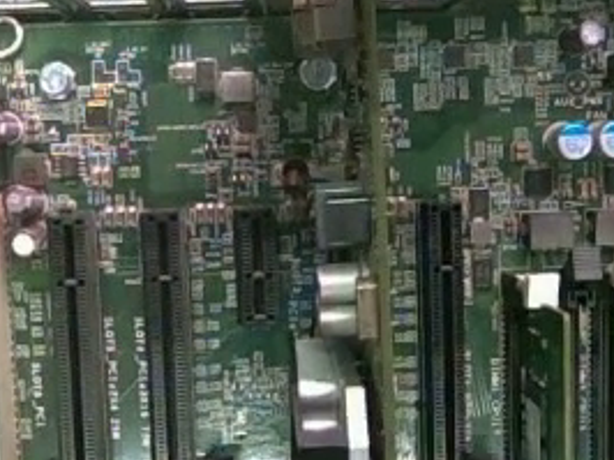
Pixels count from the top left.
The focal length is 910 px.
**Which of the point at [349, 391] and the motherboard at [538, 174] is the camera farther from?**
That would be the motherboard at [538, 174].

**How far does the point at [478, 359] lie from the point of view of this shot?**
Roughly 21.0 cm.

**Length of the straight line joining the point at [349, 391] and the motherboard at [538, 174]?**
It comes to 8.7 cm.

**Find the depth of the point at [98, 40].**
I'd say 20.1 cm.

